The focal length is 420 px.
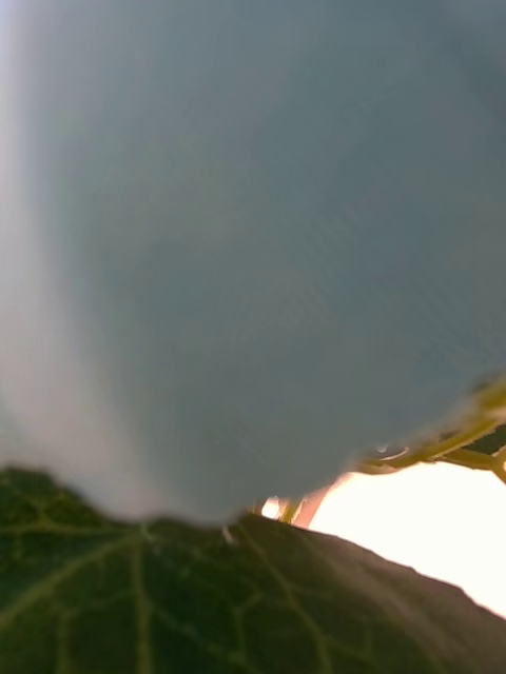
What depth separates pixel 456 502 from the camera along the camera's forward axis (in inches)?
14.10

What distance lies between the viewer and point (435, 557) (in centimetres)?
35.4
